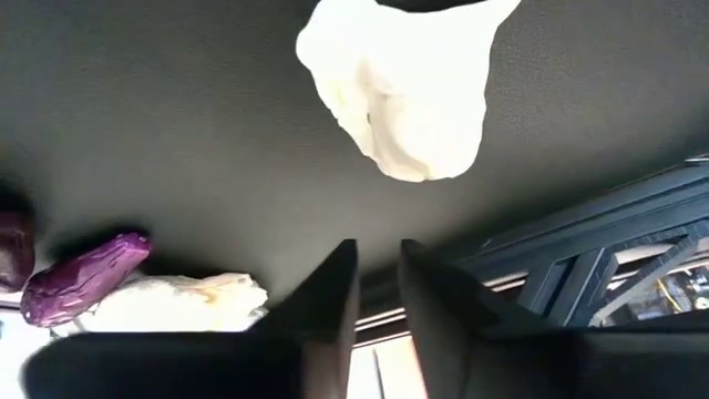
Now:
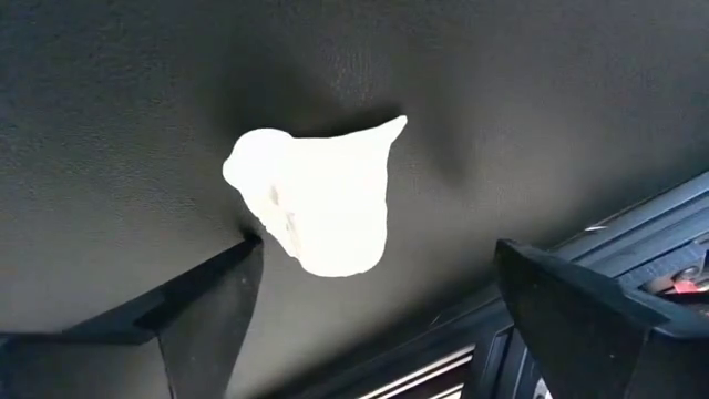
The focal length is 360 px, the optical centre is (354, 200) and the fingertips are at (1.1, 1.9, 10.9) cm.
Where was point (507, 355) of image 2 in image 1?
[565, 284]
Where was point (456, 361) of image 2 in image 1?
[506, 284]
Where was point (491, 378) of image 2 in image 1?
[542, 304]
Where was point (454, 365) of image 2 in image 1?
[503, 287]
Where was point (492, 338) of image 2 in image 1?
[550, 266]
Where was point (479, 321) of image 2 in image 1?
[537, 248]
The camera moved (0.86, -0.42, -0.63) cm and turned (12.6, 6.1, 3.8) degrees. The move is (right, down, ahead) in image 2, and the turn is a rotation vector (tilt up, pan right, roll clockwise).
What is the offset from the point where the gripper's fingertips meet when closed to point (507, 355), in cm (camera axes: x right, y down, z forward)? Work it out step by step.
Same point in image 1: (565, 284)
Lens distortion: small
With the camera's turn undone = (565, 284) rotated by (-12.6, -6.1, -3.8) degrees = (537, 352)
Shift in x = 537 - 507 = 30 px
Pixels from centre = 537 - 354 = 183 px
Depth = (focal length * move right - pixels from centre * move ahead) / shift = (360 * 0.86 - 183 * (-0.63)) / 30 = (309.6 - (-115.29)) / 30 = 424.89 / 30 = 14.2 cm
Right of the camera = (x - centre x) * depth / focal length = (507 - 354) * 14.2 / 360 = 6.0 cm
Down from the camera = (y - centre y) * depth / focal length = (355 - 200) * 14.2 / 360 = 6.1 cm
Offset = (right, down, depth) - fingertips = (6.0, 6.1, 14.2) - (1.1, 1.9, 10.9) = (4.9, 4.2, 3.3) cm
Between the fingers? no
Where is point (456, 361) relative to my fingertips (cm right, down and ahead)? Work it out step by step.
Same point in image 1: (506, 284)
Lens distortion: small
With the camera's turn undone = (506, 284) rotated by (-12.6, -6.1, -3.8) degrees = (480, 358)
Shift in x = 480 - 456 = 24 px
Pixels from centre = 480 - 354 = 126 px
Depth = (focal length * move right - pixels from centre * move ahead) / shift = (360 * 0.86 - 126 * (-0.63)) / 24 = (309.6 - (-79.38)) / 24 = 388.98 / 24 = 16.2 cm
Right of the camera = (x - centre x) * depth / focal length = (456 - 354) * 16.2 / 360 = 4.6 cm
Down from the camera = (y - centre y) * depth / focal length = (361 - 200) * 16.2 / 360 = 7.2 cm
Offset = (right, down, depth) - fingertips = (4.6, 7.2, 16.2) - (1.1, 1.9, 10.9) = (3.5, 5.3, 5.3) cm
Between the fingers? no
